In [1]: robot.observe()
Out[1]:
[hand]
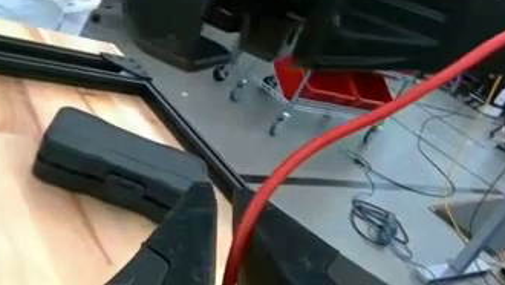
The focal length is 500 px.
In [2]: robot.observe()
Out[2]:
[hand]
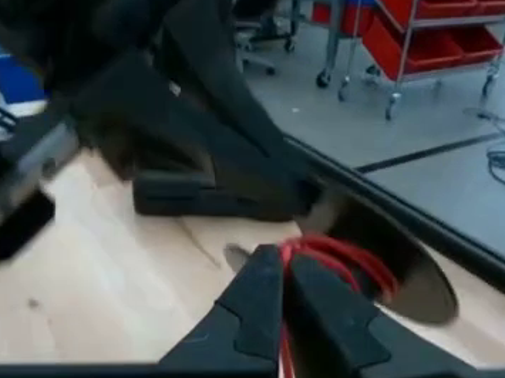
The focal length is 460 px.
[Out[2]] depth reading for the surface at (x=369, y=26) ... 10 feet
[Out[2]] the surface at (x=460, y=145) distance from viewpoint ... 9 feet
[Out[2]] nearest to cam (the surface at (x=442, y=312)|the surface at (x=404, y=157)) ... the surface at (x=442, y=312)
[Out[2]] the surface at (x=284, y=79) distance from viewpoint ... 12 feet
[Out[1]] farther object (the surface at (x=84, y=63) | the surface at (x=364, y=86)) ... the surface at (x=364, y=86)
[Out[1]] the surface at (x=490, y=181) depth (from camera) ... 14 feet
